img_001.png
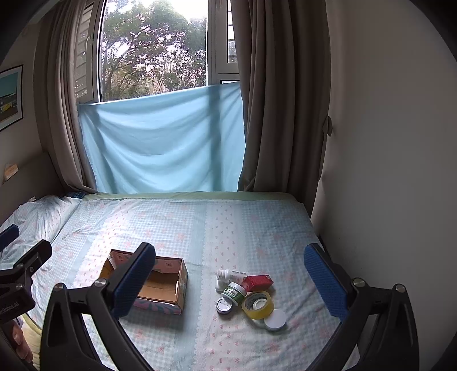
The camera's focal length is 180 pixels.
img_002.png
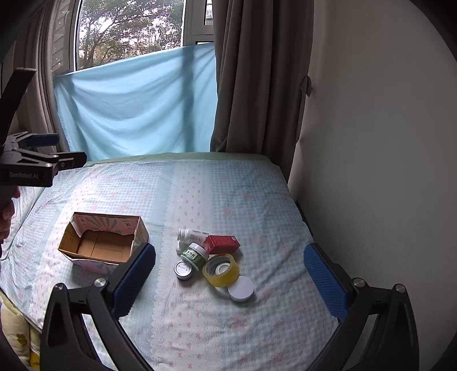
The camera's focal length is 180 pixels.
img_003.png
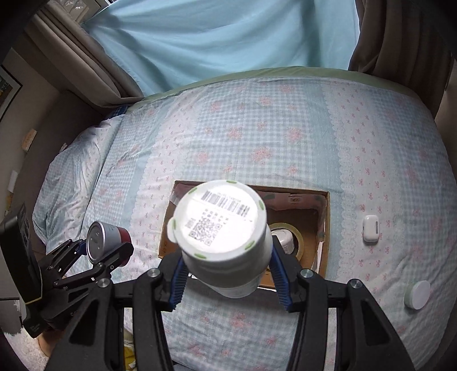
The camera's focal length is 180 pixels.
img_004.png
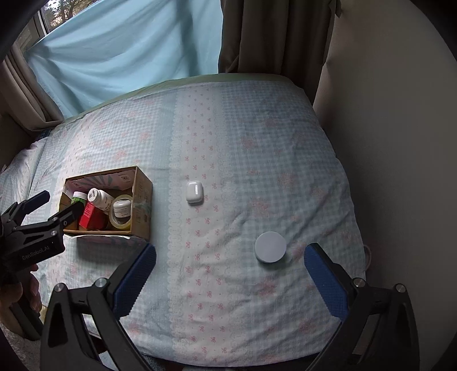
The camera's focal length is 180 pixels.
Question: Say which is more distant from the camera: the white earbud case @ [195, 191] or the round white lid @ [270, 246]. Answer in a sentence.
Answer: Of the white earbud case @ [195, 191] and the round white lid @ [270, 246], the camera is farther from the white earbud case.

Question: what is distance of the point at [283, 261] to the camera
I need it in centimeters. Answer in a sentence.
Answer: The point at [283, 261] lies at roughly 37.4 cm from the camera.

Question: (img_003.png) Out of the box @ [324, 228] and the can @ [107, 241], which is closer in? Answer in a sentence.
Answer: Between the box @ [324, 228] and the can @ [107, 241], the one closer to the camera is the can.

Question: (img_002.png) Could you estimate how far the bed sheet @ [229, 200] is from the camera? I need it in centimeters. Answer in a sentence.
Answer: The camera is separated from the bed sheet @ [229, 200] by 70.1 cm.

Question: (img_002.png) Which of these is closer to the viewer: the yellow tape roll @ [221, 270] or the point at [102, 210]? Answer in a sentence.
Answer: The nearer to the camera, of the yellow tape roll @ [221, 270] and the point at [102, 210], is the yellow tape roll @ [221, 270].

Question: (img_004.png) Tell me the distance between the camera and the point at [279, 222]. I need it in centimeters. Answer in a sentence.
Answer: Looking through the camera, the point at [279, 222] is about 41.5 cm away.

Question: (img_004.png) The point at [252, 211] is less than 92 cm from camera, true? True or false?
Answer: True.

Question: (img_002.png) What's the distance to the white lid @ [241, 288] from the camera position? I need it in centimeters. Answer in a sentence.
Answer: Along the camera's viewing axis, the white lid @ [241, 288] is 41.3 cm out.

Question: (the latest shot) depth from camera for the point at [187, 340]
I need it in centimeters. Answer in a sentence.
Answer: The estimated depth of the point at [187, 340] from the camera is 30.5 cm.

